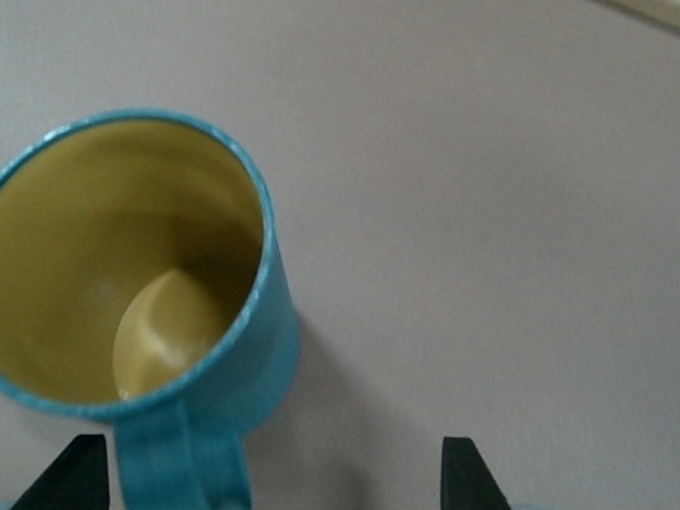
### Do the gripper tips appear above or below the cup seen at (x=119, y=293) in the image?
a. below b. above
a

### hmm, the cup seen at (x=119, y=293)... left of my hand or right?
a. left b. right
a

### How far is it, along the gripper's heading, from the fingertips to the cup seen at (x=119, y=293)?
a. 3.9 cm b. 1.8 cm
a

